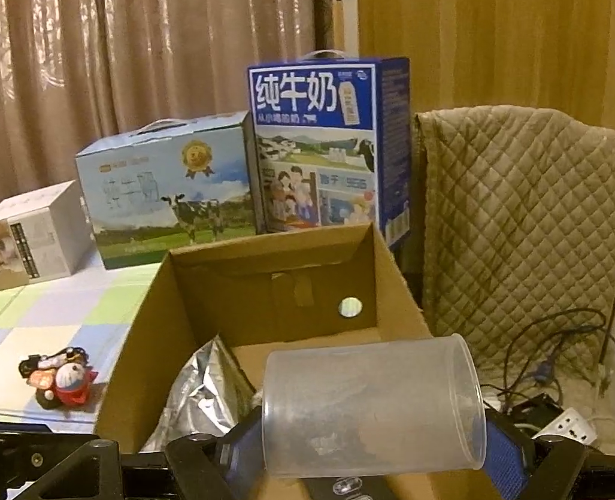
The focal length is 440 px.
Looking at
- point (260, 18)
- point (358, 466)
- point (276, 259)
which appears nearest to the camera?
point (358, 466)

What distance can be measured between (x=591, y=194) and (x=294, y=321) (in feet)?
1.83

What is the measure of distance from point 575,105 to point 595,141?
7.4 centimetres

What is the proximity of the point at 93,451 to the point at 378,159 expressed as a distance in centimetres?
53.3

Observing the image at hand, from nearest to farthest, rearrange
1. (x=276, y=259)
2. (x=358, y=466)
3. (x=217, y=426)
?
(x=358, y=466), (x=217, y=426), (x=276, y=259)

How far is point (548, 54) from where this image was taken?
0.62 meters

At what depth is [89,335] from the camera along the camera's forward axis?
21.44 inches

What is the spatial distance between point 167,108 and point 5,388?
124.9 cm

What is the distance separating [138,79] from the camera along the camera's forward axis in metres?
1.47

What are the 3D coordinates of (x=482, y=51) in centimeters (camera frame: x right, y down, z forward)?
(26.5, -32.8, 63.2)

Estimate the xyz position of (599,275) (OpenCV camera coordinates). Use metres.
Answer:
(0.536, 0.034, 0.703)

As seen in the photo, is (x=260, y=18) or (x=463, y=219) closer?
(x=463, y=219)

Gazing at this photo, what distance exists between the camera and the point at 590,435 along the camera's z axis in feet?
1.80

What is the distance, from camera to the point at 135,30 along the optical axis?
139.3 centimetres

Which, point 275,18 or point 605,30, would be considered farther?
point 275,18

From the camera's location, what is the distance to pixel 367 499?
0.714 feet

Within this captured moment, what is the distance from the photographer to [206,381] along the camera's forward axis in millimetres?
346

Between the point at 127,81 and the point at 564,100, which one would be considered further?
the point at 127,81

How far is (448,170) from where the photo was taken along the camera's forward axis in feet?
2.18

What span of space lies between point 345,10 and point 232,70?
2.179 ft

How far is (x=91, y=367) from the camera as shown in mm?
478

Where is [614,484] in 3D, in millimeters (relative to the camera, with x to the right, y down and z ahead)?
(62, 47, 67)

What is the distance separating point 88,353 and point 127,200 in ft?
0.81
